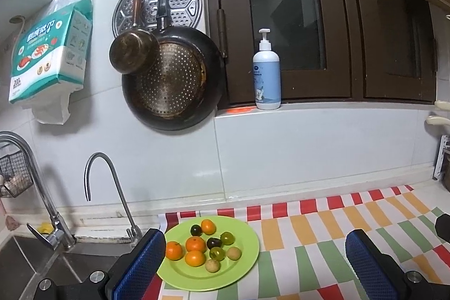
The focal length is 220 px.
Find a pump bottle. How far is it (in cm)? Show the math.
Pixel: (266, 73)
Edge pixels: (252, 69), (280, 69)
Size in the image = 280 - 252 = 28 px
Actual size: about 6.0 cm
Depth = focal length * actual size / size in the image = 220 * 6.0 / 28 = 47.1 cm
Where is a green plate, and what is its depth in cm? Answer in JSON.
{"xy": [243, 257], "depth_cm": 38.9}
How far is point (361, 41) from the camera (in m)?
0.483
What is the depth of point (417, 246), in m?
0.351
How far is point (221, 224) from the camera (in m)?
0.486
